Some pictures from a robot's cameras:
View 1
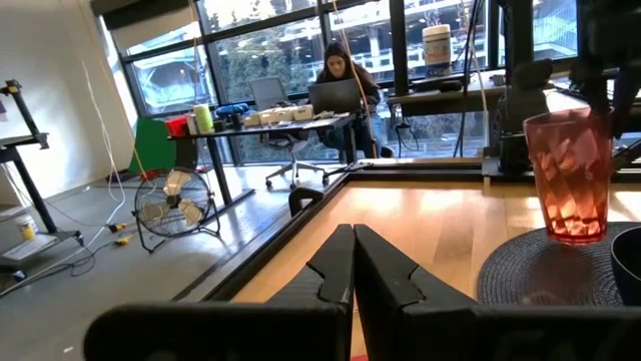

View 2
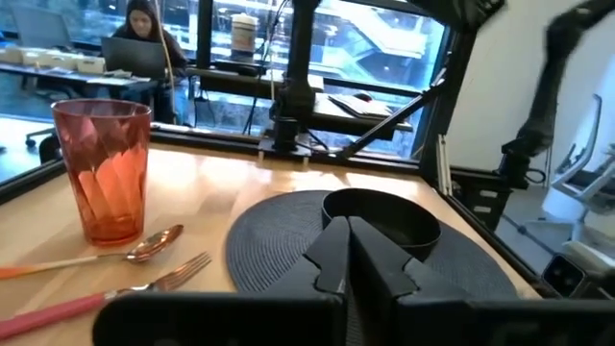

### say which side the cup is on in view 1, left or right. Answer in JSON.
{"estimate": "right"}

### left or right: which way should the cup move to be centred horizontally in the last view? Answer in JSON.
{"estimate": "right"}

